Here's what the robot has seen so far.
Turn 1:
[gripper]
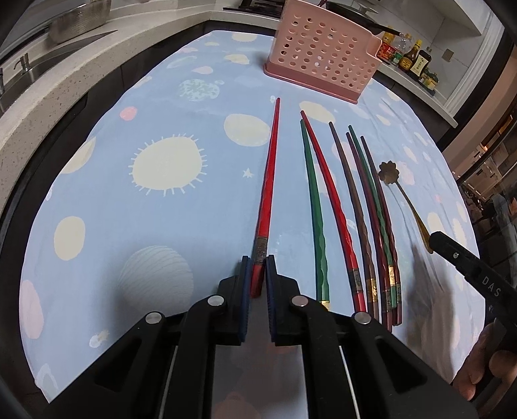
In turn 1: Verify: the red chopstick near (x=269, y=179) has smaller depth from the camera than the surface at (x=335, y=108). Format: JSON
{"estimate": true}
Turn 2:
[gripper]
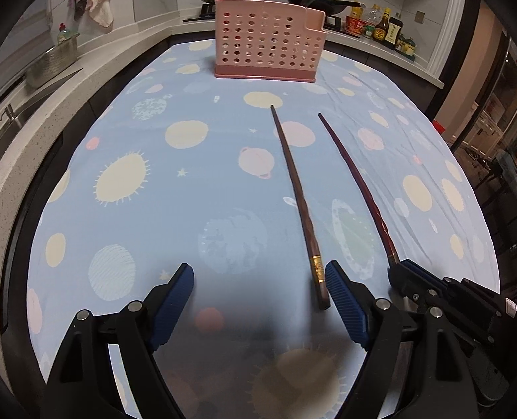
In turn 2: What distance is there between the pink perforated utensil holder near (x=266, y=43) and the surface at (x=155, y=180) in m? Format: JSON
{"estimate_m": 0.267}
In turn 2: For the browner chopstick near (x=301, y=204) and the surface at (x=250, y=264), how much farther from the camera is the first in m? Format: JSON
{"estimate_m": 0.029}
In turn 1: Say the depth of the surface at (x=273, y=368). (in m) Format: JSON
{"estimate_m": 0.099}
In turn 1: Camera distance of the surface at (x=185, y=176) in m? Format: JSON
{"estimate_m": 0.151}
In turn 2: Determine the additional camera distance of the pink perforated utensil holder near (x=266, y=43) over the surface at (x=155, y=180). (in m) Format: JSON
{"estimate_m": 0.071}
